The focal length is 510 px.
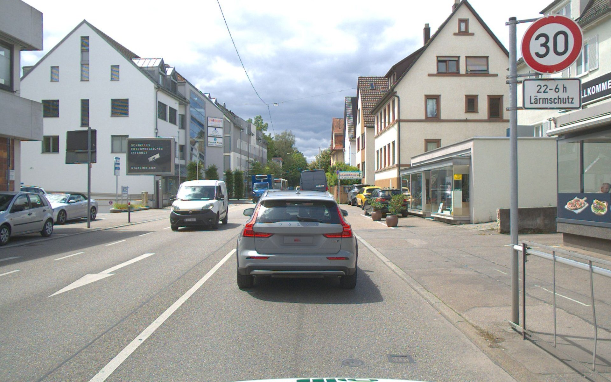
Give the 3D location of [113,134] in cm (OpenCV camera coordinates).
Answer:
(-1838, -475, 4781)

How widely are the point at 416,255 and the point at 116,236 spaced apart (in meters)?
10.9

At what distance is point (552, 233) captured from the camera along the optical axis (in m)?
16.2

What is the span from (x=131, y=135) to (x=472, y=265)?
42.9m

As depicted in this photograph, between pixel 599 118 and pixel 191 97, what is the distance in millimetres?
51332

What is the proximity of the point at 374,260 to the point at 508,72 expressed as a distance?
27831 mm

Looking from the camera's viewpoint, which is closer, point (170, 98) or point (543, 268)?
point (543, 268)

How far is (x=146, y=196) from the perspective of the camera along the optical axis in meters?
40.2

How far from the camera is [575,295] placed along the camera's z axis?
7.05m

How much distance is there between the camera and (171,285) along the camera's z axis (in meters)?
8.17

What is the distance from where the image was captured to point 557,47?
17.5 feet

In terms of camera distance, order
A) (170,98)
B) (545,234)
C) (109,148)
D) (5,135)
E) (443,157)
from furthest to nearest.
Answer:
(170,98) > (109,148) > (443,157) > (5,135) > (545,234)

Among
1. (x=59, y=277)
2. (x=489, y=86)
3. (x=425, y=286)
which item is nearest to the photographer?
(x=425, y=286)

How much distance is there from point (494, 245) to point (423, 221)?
947 centimetres

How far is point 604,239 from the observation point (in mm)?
11286

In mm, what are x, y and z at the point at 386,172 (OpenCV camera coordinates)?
(5792, -1143, 39399)

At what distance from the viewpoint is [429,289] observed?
7950 millimetres

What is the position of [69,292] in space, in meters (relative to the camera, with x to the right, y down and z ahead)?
(-3.62, 1.49, 7.71)

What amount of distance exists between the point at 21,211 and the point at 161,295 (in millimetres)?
10027

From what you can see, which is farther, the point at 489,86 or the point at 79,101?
the point at 79,101

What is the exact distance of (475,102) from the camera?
114 ft

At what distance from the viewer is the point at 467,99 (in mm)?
34943

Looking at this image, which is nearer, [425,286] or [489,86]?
[425,286]
